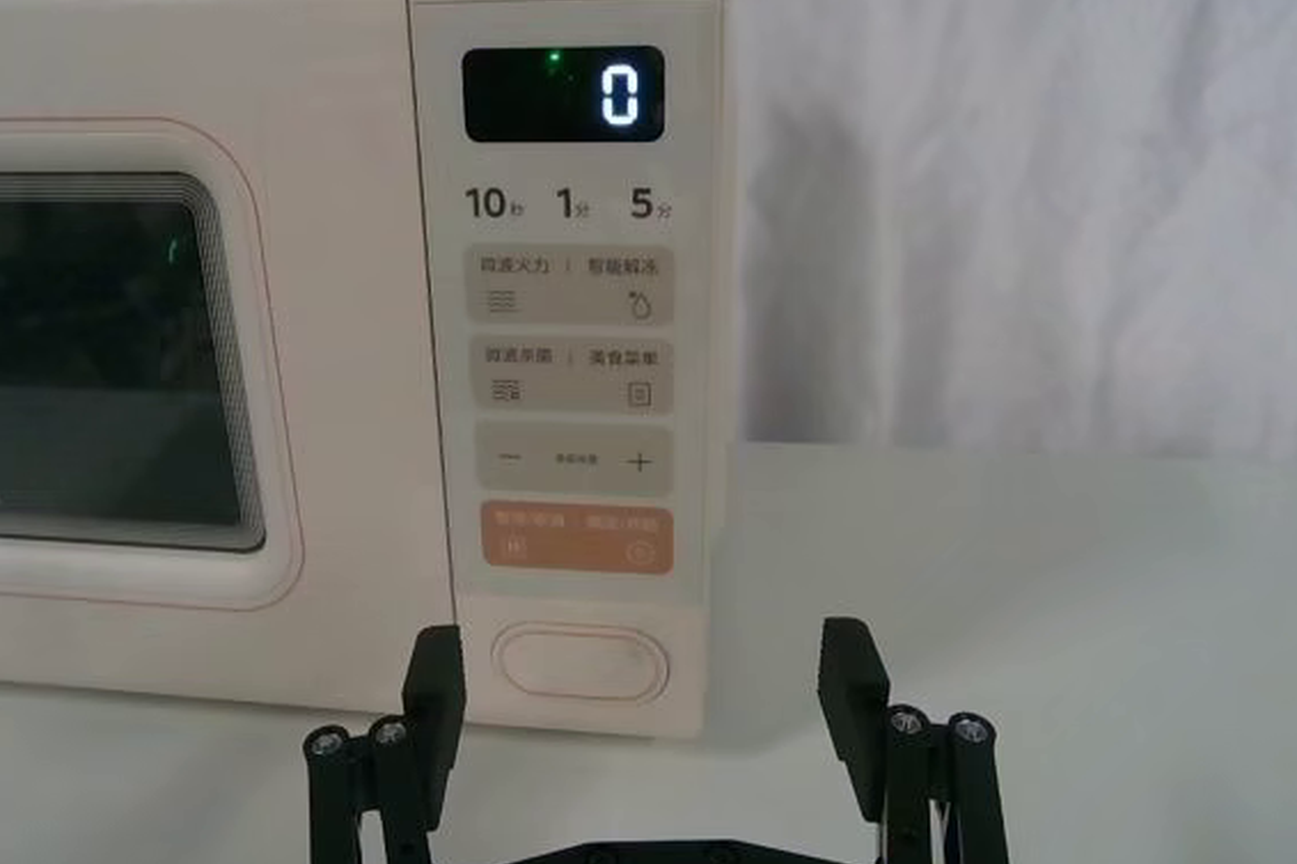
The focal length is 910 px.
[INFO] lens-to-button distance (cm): 29.5
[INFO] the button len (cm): 5.7
